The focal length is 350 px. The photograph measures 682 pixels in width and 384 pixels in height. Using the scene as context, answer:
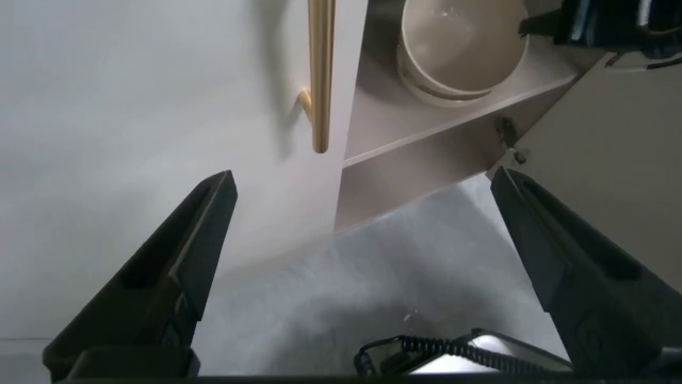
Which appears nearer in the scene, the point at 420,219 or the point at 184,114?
the point at 184,114

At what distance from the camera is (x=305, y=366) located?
2.272ft

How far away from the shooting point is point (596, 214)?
1.883ft

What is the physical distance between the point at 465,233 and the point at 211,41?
30.12 inches

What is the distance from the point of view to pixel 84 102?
0.156 metres

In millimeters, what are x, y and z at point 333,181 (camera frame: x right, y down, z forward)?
(-8, -17, 390)

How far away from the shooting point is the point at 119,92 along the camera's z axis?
0.160m

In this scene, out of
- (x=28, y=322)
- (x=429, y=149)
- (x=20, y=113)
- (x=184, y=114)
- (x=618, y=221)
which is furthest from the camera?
(x=429, y=149)

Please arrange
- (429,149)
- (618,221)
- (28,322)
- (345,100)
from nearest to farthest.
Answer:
(345,100) < (28,322) < (618,221) < (429,149)

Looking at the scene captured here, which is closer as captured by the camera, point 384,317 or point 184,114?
point 184,114

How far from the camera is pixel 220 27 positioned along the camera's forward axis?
0.506 ft

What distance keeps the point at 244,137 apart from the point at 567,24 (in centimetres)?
30.1

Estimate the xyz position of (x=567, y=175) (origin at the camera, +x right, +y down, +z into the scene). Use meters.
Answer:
(0.389, -0.036, 0.589)

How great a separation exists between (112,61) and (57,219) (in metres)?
0.141

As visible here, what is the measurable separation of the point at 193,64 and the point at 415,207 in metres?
0.707

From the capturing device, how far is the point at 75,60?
0.449ft

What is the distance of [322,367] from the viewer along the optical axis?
0.695 meters

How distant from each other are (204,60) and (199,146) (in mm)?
72

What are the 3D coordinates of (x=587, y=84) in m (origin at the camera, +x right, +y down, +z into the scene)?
(0.354, -0.160, 0.490)

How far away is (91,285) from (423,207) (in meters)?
0.659

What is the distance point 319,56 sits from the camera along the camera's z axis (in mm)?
173

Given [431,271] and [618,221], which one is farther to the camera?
[431,271]

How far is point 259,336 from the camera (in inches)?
27.50
